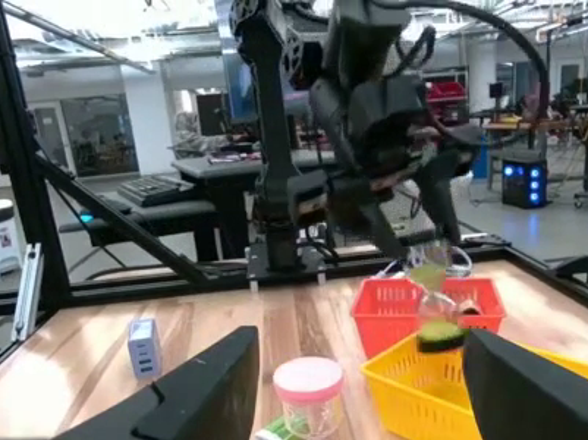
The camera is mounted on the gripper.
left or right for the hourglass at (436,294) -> right
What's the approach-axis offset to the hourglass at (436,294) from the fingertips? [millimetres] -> 271 mm
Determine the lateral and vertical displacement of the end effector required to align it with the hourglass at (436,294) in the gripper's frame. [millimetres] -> right 88 mm; down 105 mm
